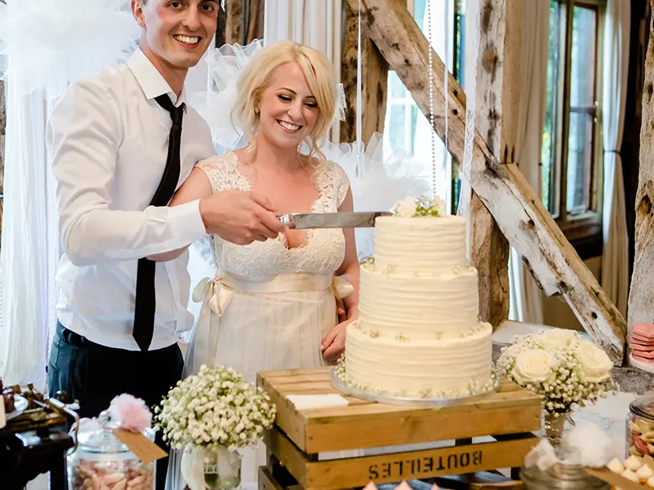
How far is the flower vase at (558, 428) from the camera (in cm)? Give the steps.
Edge pixels: (557, 412), (557, 446)
Real span ≈ 8.5 cm
Span in the image = 446 - 412 = 34 px
Focal length ≈ 900 px
Depth = focal length · real span / span in the image = 900 · 8.5 / 34 = 225.0 cm
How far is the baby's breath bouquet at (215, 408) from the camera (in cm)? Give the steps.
Edge pixels: (154, 408), (275, 408)
Real span ≈ 24.3 cm
Span in the image = 275 - 154 = 121 px
Depth = focal length · real span / span in the image = 900 · 24.3 / 121 = 180.7 cm
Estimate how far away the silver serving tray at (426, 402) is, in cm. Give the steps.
Edge pixels: (330, 382), (498, 388)
Real span ≈ 34.0 cm
Span in the image = √((498 - 330)² + (388 - 382)²) = 168 px
Depth = focal length · real span / span in the image = 900 · 34.0 / 168 = 182.1 cm
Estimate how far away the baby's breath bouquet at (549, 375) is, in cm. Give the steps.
Edge pixels: (497, 365), (613, 365)
Real span ≈ 27.9 cm
Span in the image = 613 - 497 = 116 px
Depth = focal length · real span / span in the image = 900 · 27.9 / 116 = 216.5 cm
